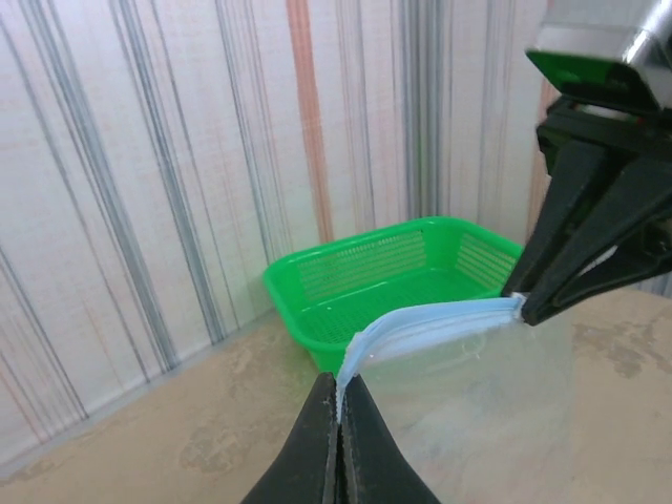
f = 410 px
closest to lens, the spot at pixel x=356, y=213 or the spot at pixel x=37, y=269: the spot at pixel x=37, y=269
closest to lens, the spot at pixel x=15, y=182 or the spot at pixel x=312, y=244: the spot at pixel x=15, y=182
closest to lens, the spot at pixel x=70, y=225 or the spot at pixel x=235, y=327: the spot at pixel x=70, y=225
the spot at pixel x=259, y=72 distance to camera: 24.5 inches
